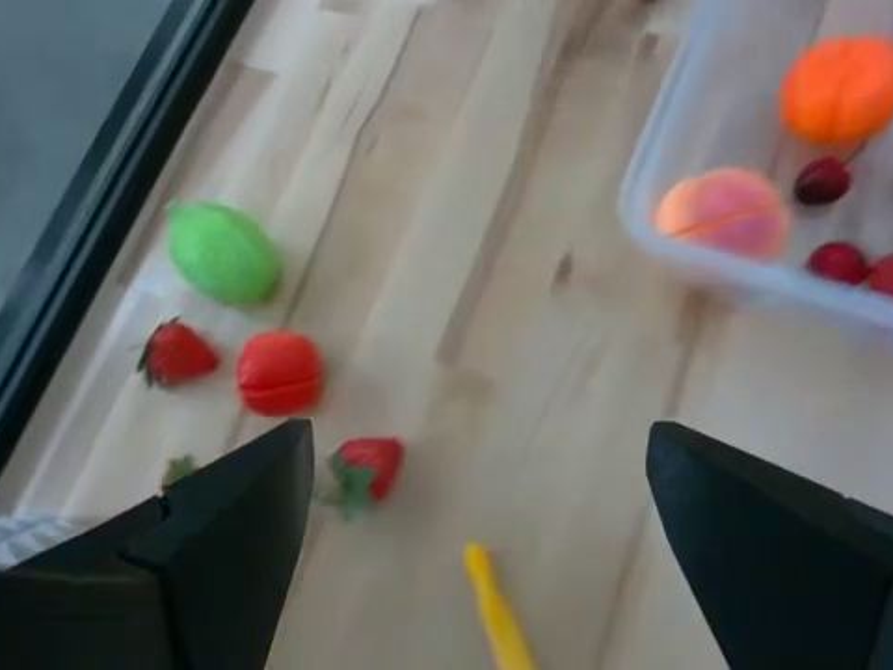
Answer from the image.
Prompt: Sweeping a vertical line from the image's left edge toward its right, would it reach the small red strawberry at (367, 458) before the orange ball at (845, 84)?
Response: yes

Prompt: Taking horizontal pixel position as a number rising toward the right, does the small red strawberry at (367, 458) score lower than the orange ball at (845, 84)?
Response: yes

